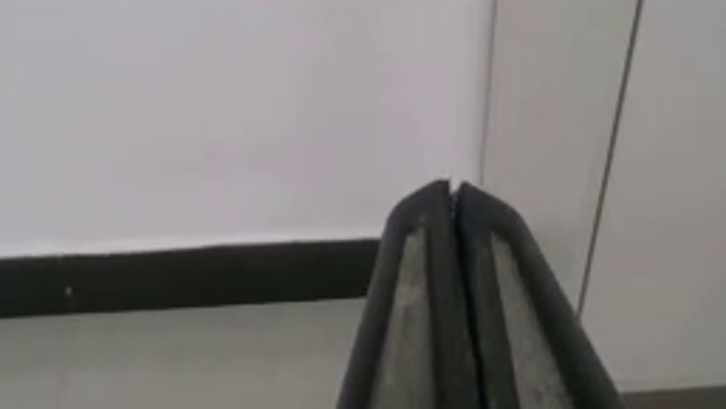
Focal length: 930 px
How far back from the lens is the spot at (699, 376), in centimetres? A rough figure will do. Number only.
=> 60
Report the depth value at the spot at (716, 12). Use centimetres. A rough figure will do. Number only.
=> 43
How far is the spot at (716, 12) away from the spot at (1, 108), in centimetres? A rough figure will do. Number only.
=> 51
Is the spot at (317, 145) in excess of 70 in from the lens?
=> No
